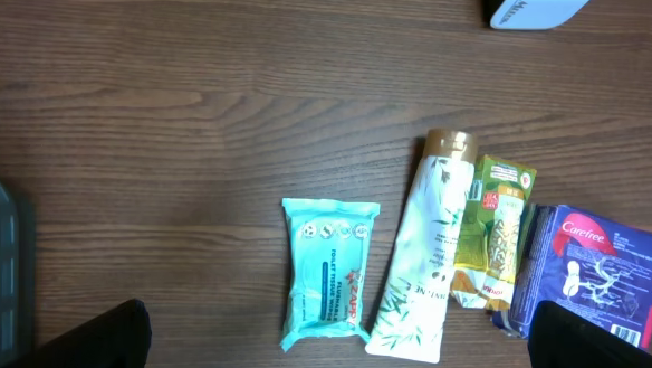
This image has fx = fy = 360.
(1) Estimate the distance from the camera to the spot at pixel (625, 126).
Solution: ~39.6 centimeters.
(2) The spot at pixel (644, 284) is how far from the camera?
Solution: ~31.3 centimeters.
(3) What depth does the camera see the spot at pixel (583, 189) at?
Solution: ~38.2 centimeters.
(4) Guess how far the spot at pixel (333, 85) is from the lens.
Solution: ~35.8 centimeters.
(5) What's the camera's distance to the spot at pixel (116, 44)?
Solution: ~33.6 centimeters.
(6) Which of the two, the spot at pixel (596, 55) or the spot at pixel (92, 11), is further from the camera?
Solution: The spot at pixel (596, 55).
